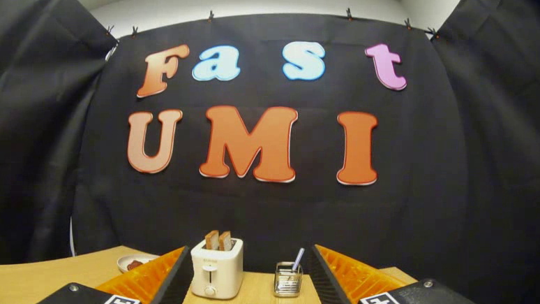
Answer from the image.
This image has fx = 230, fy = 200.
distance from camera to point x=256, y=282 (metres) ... 0.57
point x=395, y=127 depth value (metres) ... 0.76
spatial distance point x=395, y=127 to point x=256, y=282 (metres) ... 0.76
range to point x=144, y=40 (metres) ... 1.05
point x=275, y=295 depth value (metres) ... 0.49
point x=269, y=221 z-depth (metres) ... 0.72
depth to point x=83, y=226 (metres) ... 0.78
